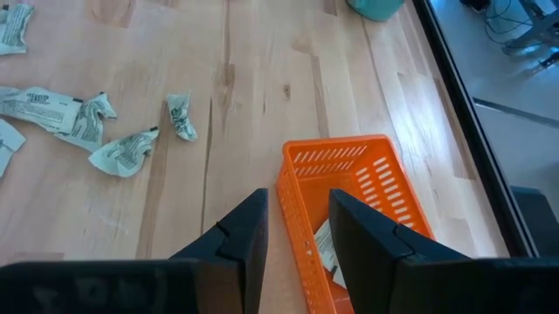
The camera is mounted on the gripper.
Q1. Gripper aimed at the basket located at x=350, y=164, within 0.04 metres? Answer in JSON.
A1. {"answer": false}

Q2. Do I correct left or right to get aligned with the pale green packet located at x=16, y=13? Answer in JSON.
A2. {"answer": "left"}

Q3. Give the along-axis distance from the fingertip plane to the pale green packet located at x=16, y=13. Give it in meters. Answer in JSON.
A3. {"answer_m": 0.176}

